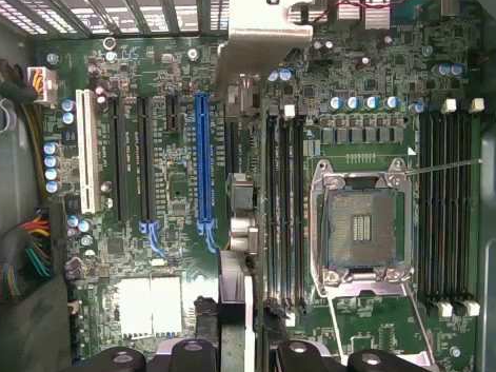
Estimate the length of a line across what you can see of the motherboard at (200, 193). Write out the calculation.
Real size ≈ 31.5 cm
Edges: (50, 193), (477, 193)
Size in pixels = 477 − 50 = 427 px
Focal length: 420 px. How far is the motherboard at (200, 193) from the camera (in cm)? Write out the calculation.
Depth = focal length × real size ÷ size in pixels = 420 × 31.5 ÷ 427 = 31.0 cm
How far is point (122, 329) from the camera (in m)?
0.304
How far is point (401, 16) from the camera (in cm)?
29.2
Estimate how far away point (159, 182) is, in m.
0.302
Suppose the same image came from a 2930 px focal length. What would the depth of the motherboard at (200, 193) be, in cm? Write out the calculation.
Depth = focal length × real size ÷ size in pixels = 2930 × 31.5 ÷ 427 = 216.1 cm
